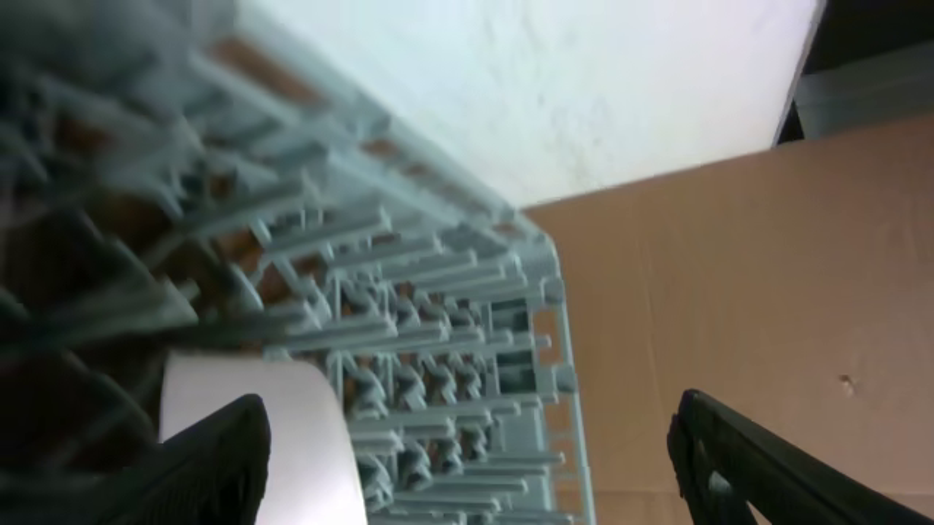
[request] How would you describe where the cream bowl near column 310, row 452 is, relative to the fingers, on all three gripper axes? Use a full sentence.
[reply] My fingers reach the cream bowl near column 310, row 452 once I move 0.046 m to the left, 0.041 m down and 0.034 m forward.
